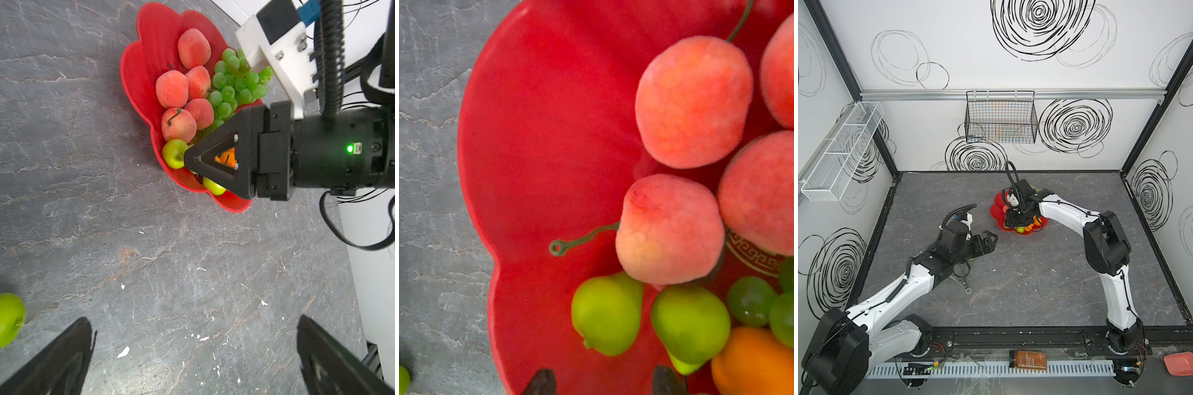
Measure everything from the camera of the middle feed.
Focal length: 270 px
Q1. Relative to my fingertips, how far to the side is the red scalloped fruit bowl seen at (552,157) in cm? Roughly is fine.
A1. Left 2 centimetres

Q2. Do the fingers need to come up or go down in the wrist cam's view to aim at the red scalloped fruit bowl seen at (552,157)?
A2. Up

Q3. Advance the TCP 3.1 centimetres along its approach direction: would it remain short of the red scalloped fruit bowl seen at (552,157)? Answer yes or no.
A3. Yes

